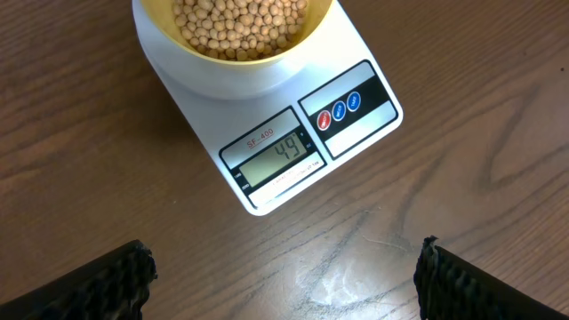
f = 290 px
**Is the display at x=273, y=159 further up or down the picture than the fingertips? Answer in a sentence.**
The display at x=273, y=159 is further up in the picture.

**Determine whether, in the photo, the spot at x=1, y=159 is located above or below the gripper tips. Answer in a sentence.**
The spot at x=1, y=159 appears above the gripper tips in the photo.

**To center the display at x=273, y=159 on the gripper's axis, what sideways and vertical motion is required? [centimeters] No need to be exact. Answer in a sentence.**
Aligning the claw with the display at x=273, y=159 in gripper coordinates takes 1 cm left and 3 cm down.

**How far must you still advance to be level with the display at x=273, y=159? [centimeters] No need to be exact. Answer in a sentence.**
Along the tool axis, the display at x=273, y=159 sits beyond the tool tip by 13 cm.

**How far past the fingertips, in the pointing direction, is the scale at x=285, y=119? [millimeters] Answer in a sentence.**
Along the tool axis, the scale at x=285, y=119 sits beyond the tool tip by 145 mm.

